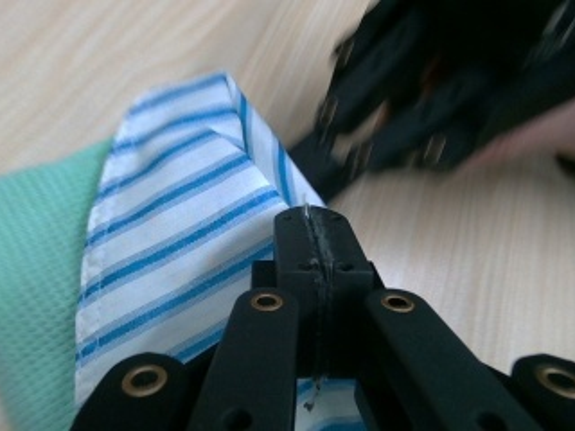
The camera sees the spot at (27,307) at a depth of 13 cm.
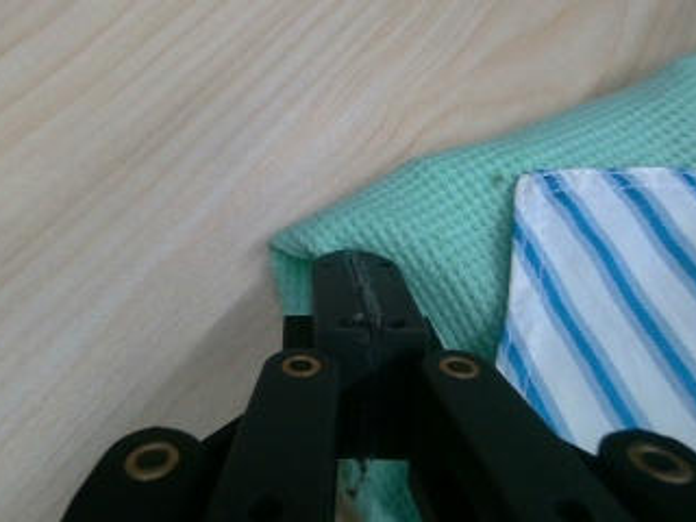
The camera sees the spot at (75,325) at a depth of 11 cm.
